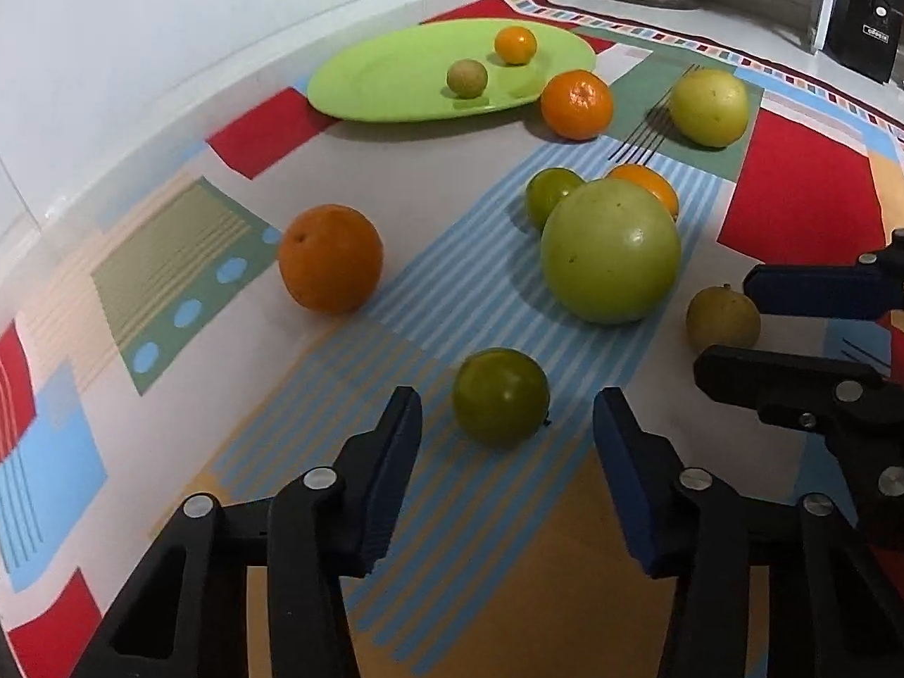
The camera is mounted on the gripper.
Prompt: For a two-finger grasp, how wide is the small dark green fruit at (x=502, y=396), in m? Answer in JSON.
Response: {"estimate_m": 0.027}

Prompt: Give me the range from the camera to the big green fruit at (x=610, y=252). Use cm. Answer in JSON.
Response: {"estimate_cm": 12.5}

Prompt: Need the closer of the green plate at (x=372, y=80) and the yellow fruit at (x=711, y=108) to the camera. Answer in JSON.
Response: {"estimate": "yellow fruit"}

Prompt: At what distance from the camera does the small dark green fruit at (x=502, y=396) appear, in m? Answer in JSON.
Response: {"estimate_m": 0.110}

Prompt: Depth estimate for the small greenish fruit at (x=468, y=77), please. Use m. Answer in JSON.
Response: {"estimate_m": 0.255}

